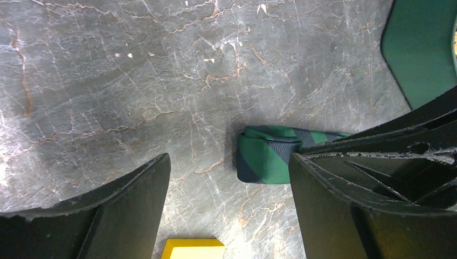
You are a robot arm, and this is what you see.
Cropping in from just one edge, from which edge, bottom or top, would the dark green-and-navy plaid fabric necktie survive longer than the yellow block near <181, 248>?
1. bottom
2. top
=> 1
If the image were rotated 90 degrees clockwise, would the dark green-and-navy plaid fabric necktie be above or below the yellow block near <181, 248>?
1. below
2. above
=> 1
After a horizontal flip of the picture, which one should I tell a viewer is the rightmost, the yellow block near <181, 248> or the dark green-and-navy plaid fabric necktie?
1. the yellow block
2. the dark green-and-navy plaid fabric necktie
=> 1
